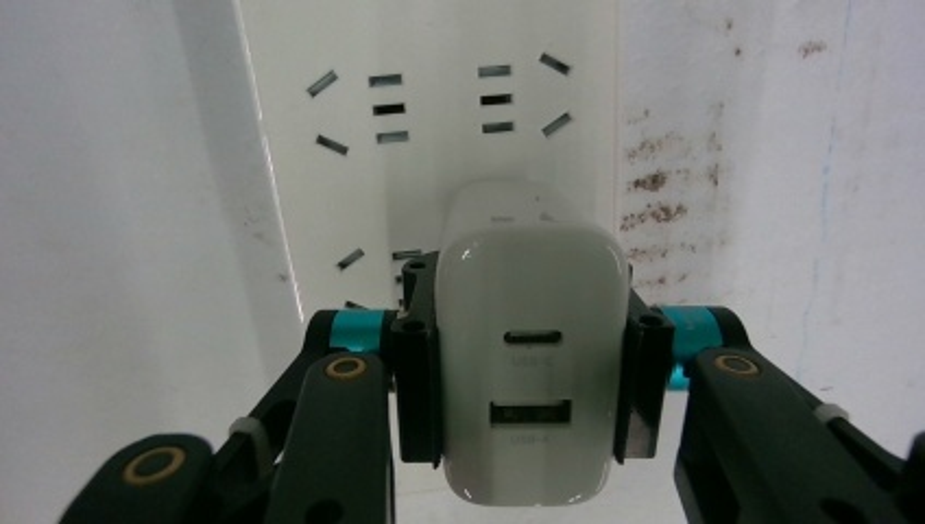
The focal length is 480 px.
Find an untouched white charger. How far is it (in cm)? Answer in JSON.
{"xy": [531, 291], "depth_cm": 7.6}
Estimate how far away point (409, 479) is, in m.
0.175
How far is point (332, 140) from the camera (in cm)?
11.2
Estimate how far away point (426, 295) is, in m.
0.089
